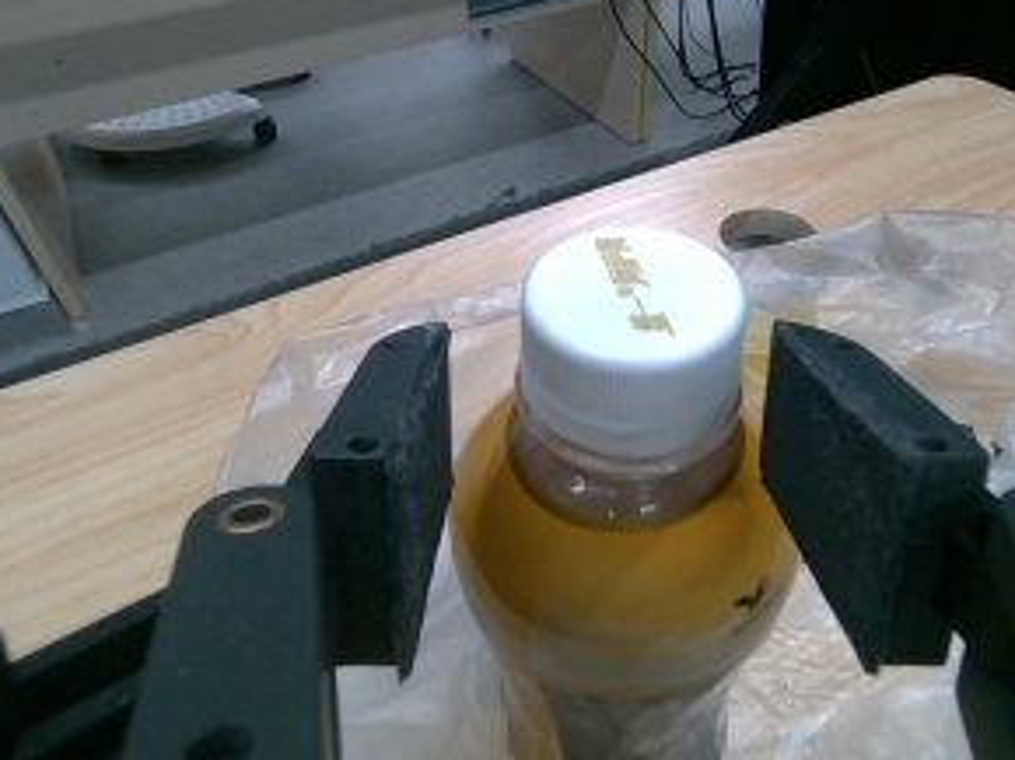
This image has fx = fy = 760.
Can I get the width of the white cap?
[A] 23 mm [B] 42 mm
Answer:
A
Let me check the distance from the white cap seen at (x=635, y=295) to the bottle seen at (x=624, y=548).
[A] 152 mm [B] 52 mm [C] 30 mm [D] 88 mm
Answer:
C
